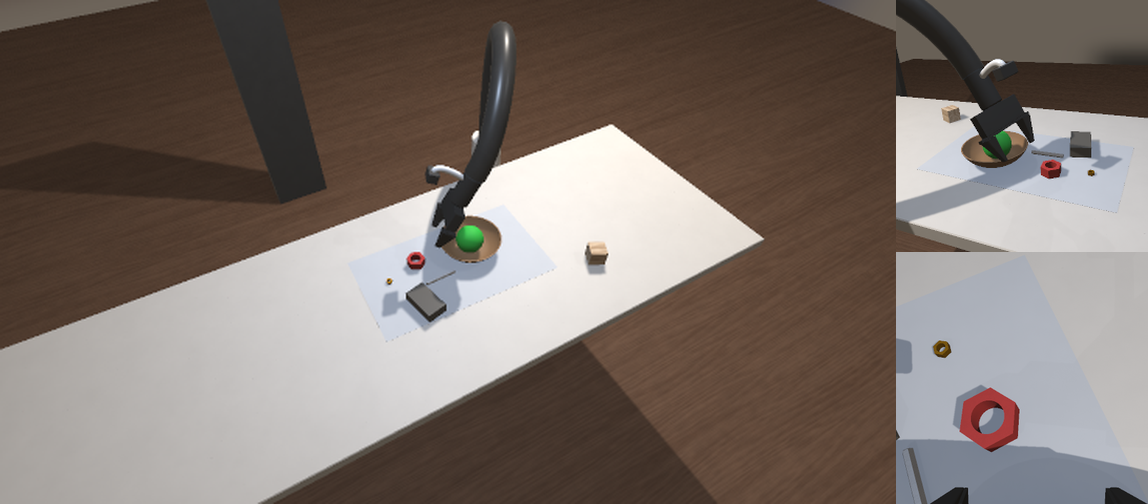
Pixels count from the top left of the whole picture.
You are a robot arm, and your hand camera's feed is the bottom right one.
**If I'm the end effector, what's the offset to the nut located at x=976, y=412 from my fingertips?**
1.7 inches left; 1.1 inches up; 2.7 inches forward

**How far is it from the fingertips to the driver bit located at x=914, y=479?**
Approx. 4.0 inches

